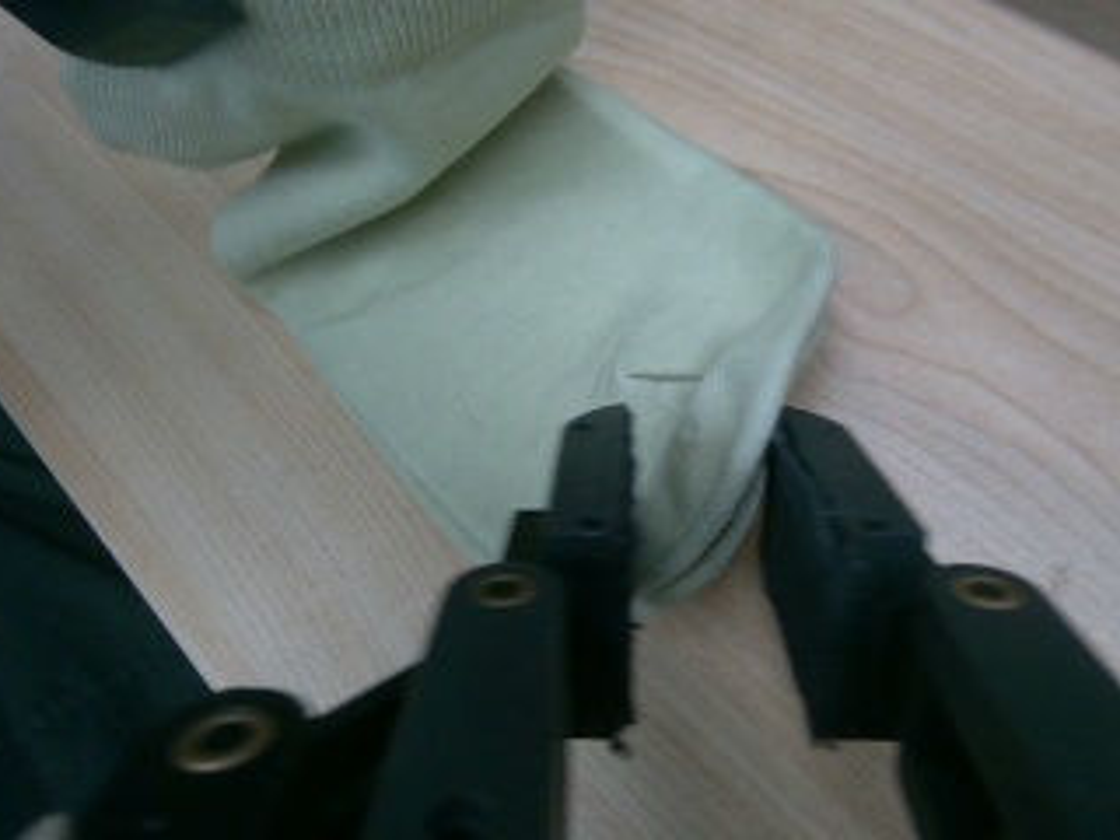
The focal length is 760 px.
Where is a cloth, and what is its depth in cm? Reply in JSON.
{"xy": [589, 274], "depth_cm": 12.9}
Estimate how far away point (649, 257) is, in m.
0.126
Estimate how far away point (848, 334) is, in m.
0.130
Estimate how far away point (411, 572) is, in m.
0.134
